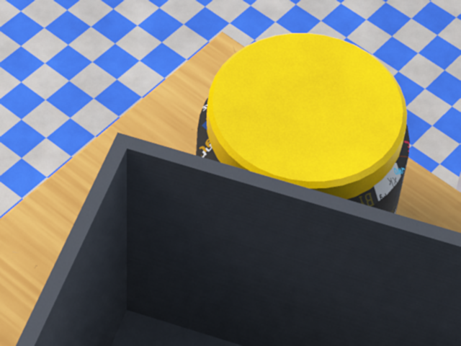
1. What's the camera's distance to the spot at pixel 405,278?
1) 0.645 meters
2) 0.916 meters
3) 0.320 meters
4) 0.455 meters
1)
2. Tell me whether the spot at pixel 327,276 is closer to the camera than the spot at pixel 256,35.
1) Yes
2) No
1)
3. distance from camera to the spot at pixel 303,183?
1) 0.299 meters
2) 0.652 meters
2)
